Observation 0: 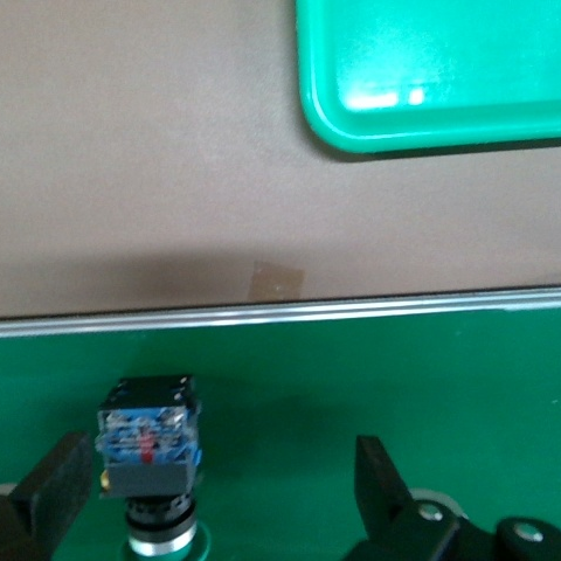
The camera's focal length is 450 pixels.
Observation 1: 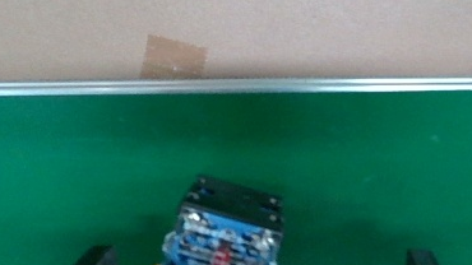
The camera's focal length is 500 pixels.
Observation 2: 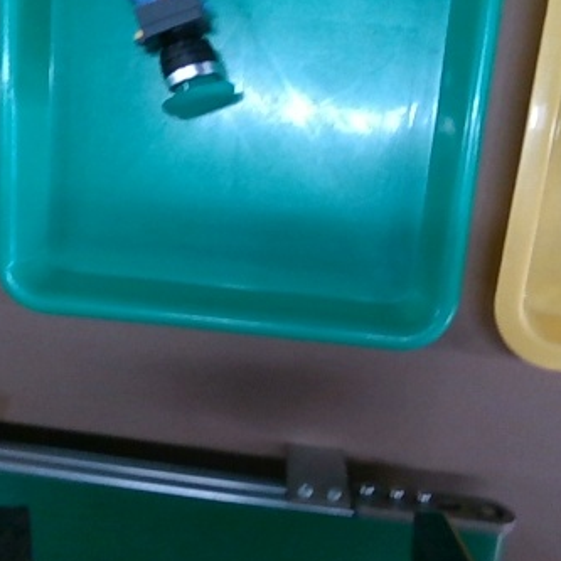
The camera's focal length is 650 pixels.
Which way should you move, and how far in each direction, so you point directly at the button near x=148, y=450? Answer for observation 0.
left 2.9cm; down 0.2cm
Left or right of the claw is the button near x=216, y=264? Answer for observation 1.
left
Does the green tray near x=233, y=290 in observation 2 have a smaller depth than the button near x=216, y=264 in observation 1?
no
